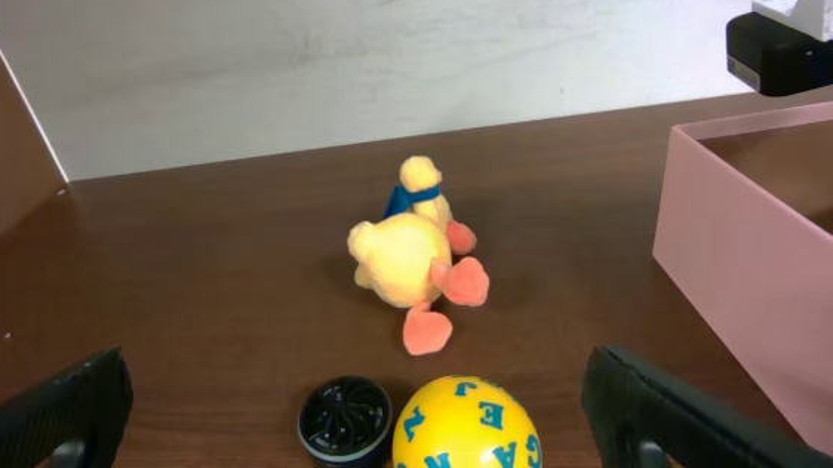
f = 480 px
left or right for the yellow ball
Answer: right
in gripper frame, up/down to the yellow ball?
Answer: 10.7 cm down
